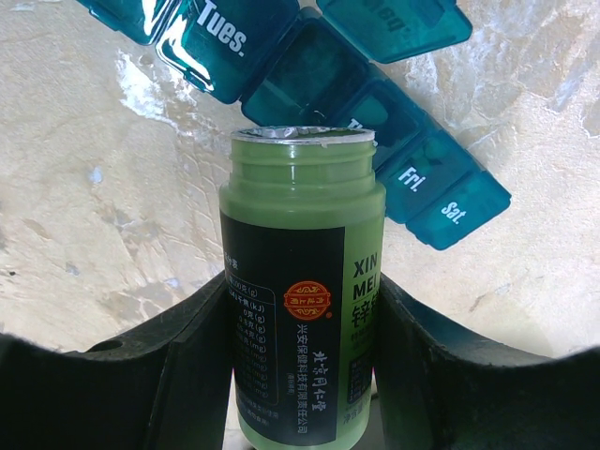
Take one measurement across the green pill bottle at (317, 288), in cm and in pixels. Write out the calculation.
Physical size ~ 4.4 cm
Opposite edges: (229, 288), (378, 288)
Apparent size = 378 - 229 = 149 px
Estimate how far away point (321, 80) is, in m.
0.12
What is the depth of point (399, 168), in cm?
14.1
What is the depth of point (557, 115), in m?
0.15
